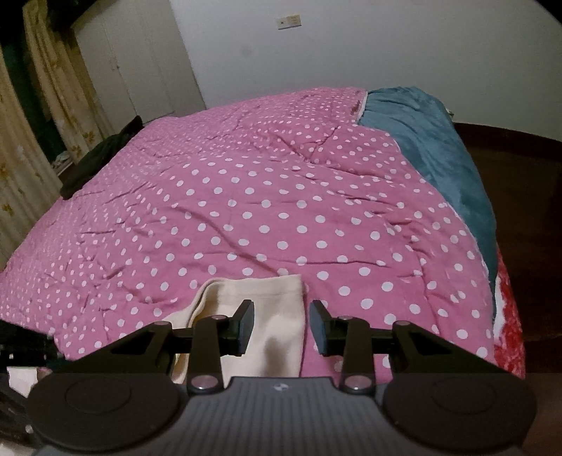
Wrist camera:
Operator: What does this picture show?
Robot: A black gripper is in front of a bed with a spotted cover and some fabric items lying on it, in a room with pale walls.
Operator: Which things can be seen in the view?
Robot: Gripper, bed cover, cream garment, blue cloth, dark cloth, curtain, wall switch plate
Operator: How far away does the pink polka-dot quilt at (246, 196) sit from the point where this was shot? I need it in mm.
Robot: Around 282 mm.
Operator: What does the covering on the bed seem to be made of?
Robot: It seems to be made of soft woven fabric.
Operator: Quick one: depth of pixel (465, 172)? I need it in mm.
Robot: Around 405 mm.
